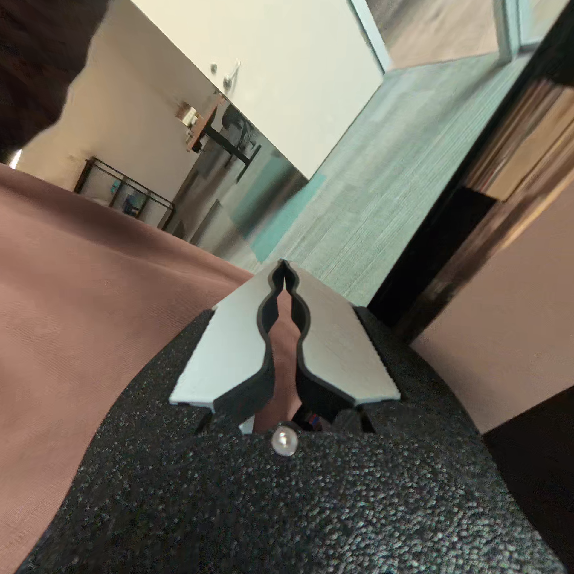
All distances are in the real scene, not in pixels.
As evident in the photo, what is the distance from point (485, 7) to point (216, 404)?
8.397 ft

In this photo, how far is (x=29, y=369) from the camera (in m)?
0.140

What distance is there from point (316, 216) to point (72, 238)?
1872mm

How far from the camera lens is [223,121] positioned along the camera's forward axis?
3.463 meters

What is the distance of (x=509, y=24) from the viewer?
1.108 metres

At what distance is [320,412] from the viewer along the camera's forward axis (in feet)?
0.240

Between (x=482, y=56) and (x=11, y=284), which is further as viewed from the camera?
(x=482, y=56)

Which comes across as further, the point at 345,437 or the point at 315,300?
the point at 315,300

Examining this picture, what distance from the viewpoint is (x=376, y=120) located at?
183.8 centimetres

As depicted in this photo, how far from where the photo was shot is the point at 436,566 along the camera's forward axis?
1.45 inches

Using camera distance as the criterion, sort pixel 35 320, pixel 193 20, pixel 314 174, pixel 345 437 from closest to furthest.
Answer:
pixel 345 437, pixel 35 320, pixel 193 20, pixel 314 174

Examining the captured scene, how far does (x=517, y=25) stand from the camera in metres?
1.112

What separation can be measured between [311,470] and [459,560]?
0.025 metres

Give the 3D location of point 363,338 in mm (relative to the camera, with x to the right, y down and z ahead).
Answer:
(26, 18, 83)

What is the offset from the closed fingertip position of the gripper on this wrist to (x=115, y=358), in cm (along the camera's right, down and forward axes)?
(-11.6, 6.2, 1.0)

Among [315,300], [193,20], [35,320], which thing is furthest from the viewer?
[193,20]

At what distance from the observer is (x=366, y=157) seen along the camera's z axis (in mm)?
1767

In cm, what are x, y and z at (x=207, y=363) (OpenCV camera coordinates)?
(-2.4, 2.3, 7.3)

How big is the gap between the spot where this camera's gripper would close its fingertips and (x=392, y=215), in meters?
1.457

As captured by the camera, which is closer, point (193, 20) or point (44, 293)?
point (44, 293)

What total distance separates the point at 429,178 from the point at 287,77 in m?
1.174

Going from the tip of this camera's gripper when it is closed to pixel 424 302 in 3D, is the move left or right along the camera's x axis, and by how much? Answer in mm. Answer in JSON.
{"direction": "right", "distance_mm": 53}

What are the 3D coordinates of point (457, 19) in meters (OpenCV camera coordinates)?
(1.136, -1.784, 1.607)

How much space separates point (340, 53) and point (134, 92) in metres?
4.718

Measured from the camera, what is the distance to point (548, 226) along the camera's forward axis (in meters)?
0.064

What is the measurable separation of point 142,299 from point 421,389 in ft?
0.656

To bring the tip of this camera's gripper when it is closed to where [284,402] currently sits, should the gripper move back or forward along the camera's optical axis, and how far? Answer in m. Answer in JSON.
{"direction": "forward", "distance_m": 0.070}
